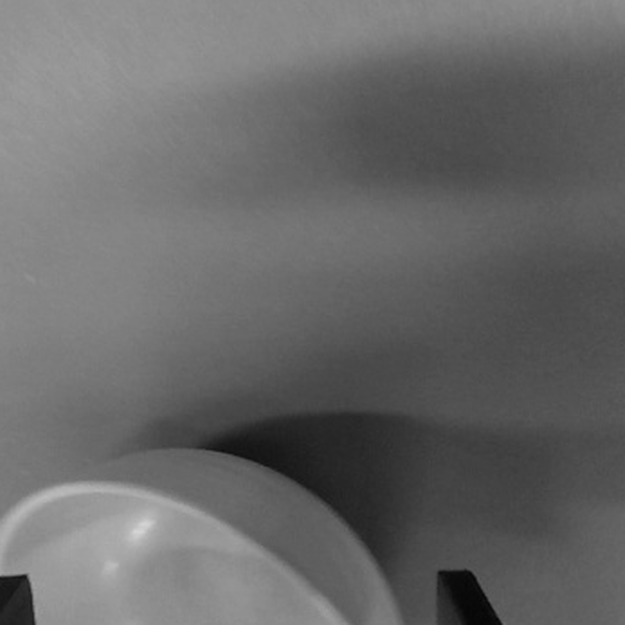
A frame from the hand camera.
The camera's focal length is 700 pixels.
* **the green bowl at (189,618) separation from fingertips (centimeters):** 10.4
